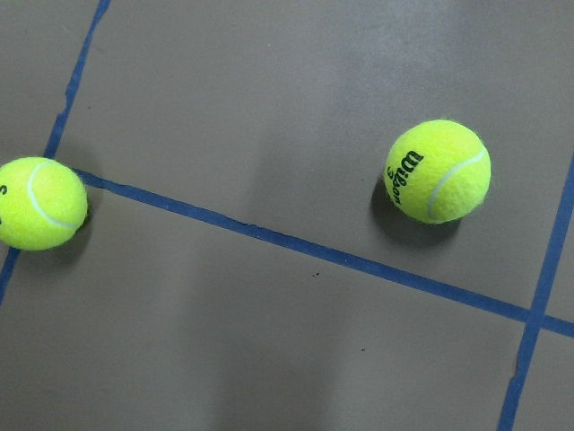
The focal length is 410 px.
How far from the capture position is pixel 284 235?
1.054 ft

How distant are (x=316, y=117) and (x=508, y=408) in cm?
25.5

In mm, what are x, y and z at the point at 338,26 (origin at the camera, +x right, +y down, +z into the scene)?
(40, -150, 332)

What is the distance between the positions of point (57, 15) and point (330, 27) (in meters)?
0.237

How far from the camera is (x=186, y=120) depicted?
0.338m

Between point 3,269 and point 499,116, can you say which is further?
point 3,269

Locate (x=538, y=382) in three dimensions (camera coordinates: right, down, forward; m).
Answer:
(0.178, 0.119, 0.294)

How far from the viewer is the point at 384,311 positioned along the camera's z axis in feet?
1.013

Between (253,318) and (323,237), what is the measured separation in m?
0.082

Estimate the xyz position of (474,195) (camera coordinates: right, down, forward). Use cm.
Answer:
(11.6, -1.2, 25.7)

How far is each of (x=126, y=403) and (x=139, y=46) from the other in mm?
290

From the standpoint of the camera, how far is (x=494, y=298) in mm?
302

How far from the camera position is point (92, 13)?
0.356 meters

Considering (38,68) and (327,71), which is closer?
(327,71)

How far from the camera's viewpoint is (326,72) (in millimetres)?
330

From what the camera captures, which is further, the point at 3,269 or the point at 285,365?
the point at 3,269

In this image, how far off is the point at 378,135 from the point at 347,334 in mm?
153

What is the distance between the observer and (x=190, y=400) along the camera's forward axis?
317 mm

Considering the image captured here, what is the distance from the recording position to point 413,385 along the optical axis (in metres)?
0.302

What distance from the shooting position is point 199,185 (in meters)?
0.332

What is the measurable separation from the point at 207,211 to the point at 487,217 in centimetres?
21.2
